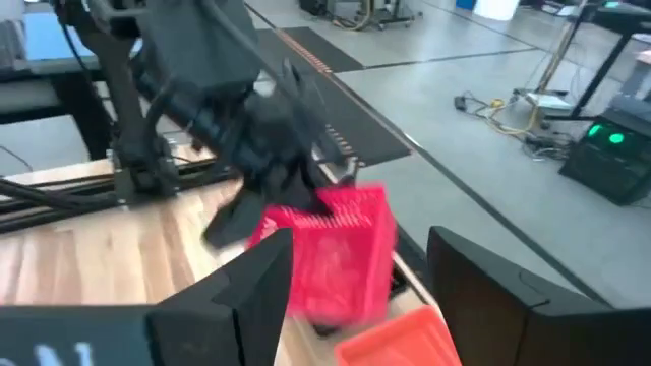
The distance from the camera to the red basket at (358, 270) is 24.7 centimeters.
Only counting the approach direction, the orange basket at (410, 342) is forward of the fingertip plane by 26.2 centimeters.
From the hand camera's perspective, the red basket at (358, 270) is offset from the gripper centerline by 9.2 centimeters down.
The up/down offset of the orange basket at (410, 342) from the tool axis, in the gripper's own frame, is 31.9 centimeters down.
The side offset from the fingertips to the orange basket at (410, 342) works out to 10.1 centimeters right.
